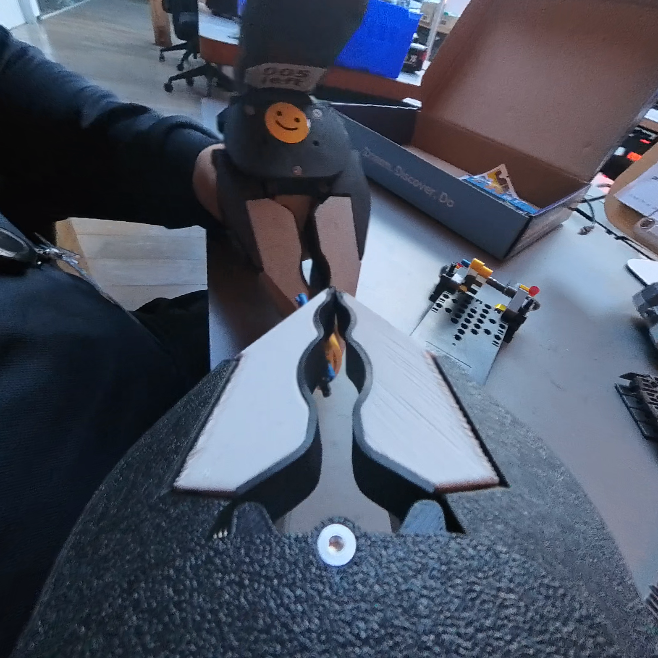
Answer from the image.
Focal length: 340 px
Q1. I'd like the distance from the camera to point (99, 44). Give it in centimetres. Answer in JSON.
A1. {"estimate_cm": 351.6}

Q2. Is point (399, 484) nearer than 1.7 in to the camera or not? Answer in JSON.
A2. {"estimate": false}

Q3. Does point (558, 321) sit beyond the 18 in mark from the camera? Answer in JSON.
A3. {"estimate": false}

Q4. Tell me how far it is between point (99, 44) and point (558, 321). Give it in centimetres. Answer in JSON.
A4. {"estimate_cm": 501.0}

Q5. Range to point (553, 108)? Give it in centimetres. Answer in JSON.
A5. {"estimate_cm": 49.5}

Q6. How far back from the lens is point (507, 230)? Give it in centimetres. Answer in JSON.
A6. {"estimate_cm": 36.3}

